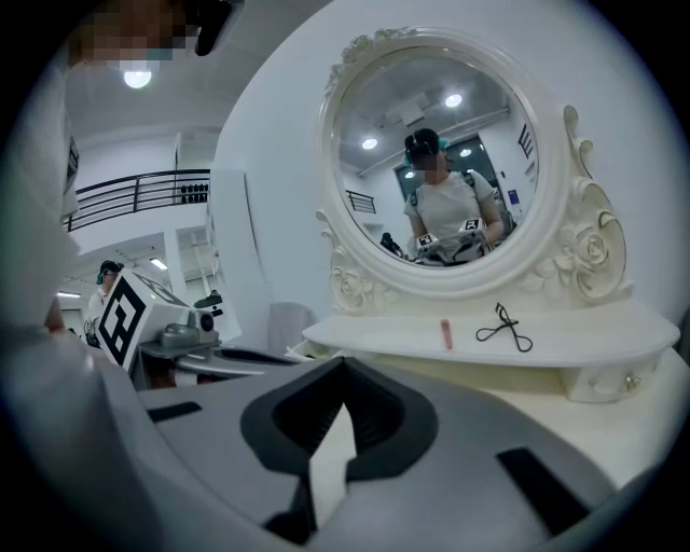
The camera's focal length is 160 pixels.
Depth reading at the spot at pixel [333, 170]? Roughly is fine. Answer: 0.41 m.
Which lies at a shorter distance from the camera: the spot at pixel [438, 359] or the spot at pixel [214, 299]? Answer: The spot at pixel [438, 359].
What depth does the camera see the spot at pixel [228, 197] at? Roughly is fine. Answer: 0.89 m.
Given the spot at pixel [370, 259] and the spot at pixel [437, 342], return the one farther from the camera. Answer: The spot at pixel [370, 259].
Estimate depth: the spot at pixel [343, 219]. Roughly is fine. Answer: 0.40 m.
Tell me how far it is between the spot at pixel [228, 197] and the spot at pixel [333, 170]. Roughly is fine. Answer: 0.94 m.
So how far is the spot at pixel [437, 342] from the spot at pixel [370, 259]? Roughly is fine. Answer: 0.22 m.
